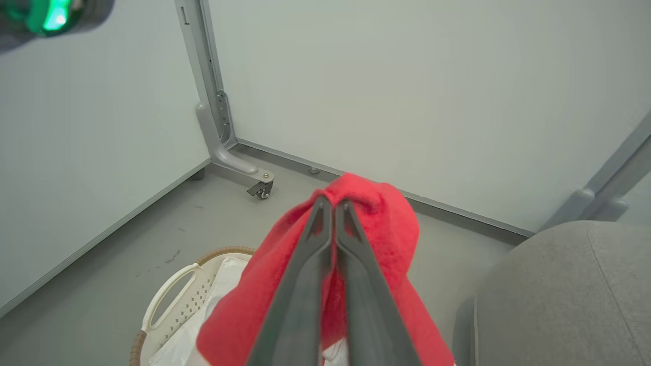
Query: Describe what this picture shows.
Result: A gripper with two dark grey fingers holds up a red cloth above a pale basket with a white lining, with white panels on metal frames behind and a grey upholstered piece at the right.
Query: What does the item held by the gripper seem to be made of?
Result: It seems to be made of soft fabric.
Query: Which lies at a shorter distance from the camera: the spot at [562, 246] or the spot at [469, 46]?
Result: the spot at [562, 246]
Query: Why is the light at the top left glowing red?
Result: The light at the top left is actually glowing green, not red.
